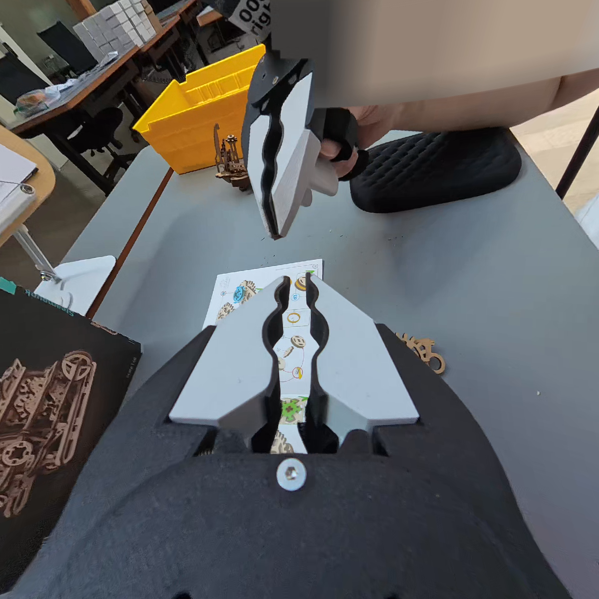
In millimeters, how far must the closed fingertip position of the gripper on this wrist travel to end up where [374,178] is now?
235

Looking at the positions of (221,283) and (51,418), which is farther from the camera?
(221,283)

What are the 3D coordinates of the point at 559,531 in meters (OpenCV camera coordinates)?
(0.147, 0.131, 0.142)

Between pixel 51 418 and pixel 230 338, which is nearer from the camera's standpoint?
pixel 230 338

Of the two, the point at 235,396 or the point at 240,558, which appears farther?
the point at 235,396

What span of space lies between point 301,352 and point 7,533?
0.248m

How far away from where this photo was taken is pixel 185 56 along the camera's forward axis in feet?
10.747

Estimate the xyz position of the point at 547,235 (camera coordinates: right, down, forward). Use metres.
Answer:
(0.231, -0.059, 0.234)

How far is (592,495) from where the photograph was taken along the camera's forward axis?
145 millimetres

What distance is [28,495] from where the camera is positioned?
192mm

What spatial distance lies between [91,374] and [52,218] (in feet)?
11.884

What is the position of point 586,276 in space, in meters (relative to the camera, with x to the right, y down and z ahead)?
(0.236, -0.019, 0.207)

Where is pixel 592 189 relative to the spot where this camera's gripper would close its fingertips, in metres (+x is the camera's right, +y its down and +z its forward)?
(1.209, -0.440, 0.882)

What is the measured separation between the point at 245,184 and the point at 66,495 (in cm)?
41.6

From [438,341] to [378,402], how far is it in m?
0.175

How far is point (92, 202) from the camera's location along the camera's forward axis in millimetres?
2609

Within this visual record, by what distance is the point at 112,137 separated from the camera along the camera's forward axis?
2.305 meters

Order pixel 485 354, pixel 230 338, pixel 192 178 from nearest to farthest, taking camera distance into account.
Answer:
pixel 230 338 < pixel 485 354 < pixel 192 178

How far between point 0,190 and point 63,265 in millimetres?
198

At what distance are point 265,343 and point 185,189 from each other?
0.508 meters

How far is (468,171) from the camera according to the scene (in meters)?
0.279

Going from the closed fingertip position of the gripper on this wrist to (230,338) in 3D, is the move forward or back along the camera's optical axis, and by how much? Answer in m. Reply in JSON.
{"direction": "back", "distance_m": 0.063}

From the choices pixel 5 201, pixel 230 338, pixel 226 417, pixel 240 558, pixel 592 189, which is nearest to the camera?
pixel 240 558

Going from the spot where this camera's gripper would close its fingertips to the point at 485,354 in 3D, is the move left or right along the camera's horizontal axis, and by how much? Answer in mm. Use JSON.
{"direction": "right", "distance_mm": 148}

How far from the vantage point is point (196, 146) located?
472mm

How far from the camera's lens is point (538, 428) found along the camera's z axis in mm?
167

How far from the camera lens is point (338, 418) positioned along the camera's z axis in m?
0.070
